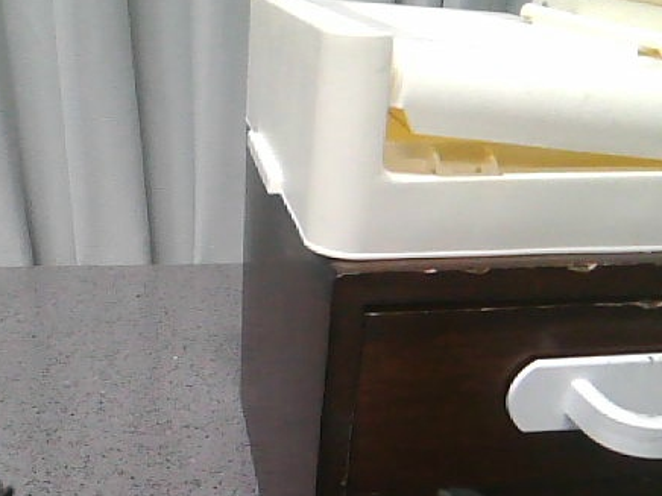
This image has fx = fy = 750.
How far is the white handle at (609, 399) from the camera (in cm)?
27.4
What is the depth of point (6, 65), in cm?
69.3
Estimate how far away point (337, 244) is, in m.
0.25
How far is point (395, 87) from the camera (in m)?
0.23
